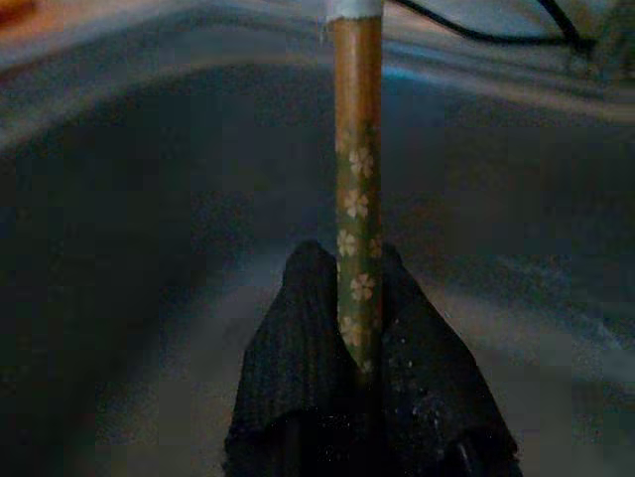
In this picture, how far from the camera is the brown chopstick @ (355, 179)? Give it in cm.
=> About 6.6 centimetres.
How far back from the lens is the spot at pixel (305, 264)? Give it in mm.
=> It's roughly 79 millimetres from the lens.
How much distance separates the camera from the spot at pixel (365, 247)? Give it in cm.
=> Maybe 6.7 centimetres.
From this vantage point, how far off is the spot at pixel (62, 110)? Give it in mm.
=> Approximately 161 millimetres.
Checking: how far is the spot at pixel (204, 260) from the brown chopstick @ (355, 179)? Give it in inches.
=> roughly 7.2 inches
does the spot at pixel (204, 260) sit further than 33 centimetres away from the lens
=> No
